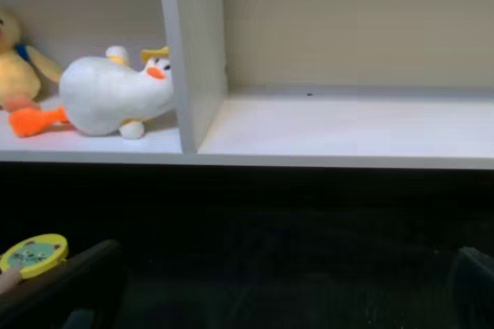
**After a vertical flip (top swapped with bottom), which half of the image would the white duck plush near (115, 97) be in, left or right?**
left

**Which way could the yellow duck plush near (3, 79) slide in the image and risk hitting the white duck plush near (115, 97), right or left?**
right

